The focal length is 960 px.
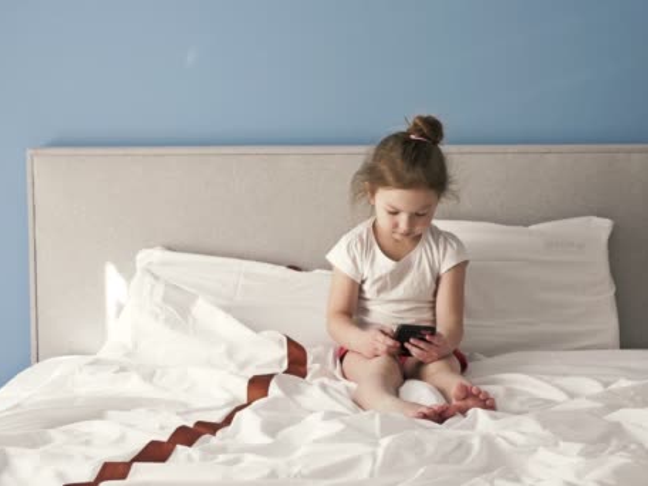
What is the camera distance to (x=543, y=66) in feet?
9.02

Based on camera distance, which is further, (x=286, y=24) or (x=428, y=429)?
(x=286, y=24)

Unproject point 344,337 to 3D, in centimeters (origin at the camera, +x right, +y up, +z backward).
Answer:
(5, -22, -225)

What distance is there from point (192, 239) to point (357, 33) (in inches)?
30.2

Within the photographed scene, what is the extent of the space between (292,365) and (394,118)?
934mm

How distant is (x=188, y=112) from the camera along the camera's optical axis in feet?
9.39

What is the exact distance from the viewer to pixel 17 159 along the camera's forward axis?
2.93 metres

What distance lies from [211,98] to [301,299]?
2.36 feet

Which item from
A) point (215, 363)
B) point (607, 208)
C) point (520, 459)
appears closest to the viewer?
point (520, 459)

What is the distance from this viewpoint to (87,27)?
9.45 ft

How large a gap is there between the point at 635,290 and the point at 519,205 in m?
0.41

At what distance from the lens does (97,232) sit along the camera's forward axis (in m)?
2.79

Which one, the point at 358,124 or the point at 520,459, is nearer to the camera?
the point at 520,459

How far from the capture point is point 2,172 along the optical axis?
2.93 m

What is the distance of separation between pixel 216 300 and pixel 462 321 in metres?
0.66

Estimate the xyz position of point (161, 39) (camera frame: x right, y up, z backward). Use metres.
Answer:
(-0.48, 0.60, -2.86)

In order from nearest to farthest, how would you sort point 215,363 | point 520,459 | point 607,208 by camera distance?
point 520,459
point 215,363
point 607,208

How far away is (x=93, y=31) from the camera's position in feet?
9.44

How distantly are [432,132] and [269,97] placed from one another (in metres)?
0.71

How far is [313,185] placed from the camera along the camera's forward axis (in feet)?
8.91

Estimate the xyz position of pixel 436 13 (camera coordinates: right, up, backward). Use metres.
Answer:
(0.33, 0.67, -2.77)

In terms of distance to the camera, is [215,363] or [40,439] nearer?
[40,439]

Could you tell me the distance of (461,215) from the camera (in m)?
2.69
